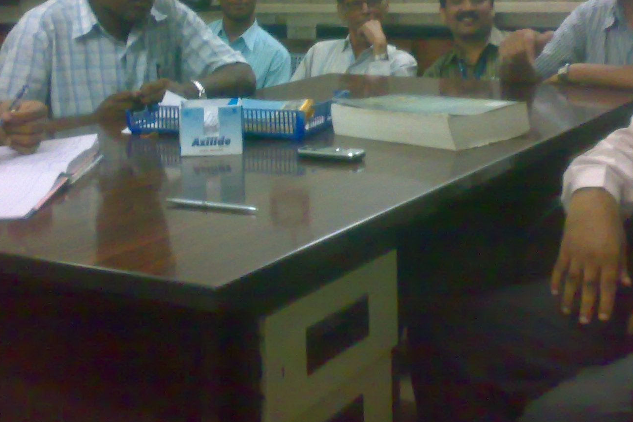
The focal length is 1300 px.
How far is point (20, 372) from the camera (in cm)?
174.7
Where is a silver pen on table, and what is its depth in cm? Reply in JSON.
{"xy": [212, 205], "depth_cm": 178.3}
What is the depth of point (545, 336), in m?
1.950
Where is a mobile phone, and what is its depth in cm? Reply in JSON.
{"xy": [332, 153], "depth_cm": 203.4}
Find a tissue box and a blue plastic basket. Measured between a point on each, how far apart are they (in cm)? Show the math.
Tissue box: pixel (212, 127), depth ≈ 210.4 cm
Blue plastic basket: pixel (250, 122), depth ≈ 221.7 cm
Offset in the image plane ≈ 5.9 cm
Depth offset = 221.7 - 210.4 = 11.3 cm
Straight-line distance = √(offset in the image plane² + depth offset²) = √(5.9² + 11.3²) = 12.7 cm
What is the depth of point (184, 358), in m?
1.640
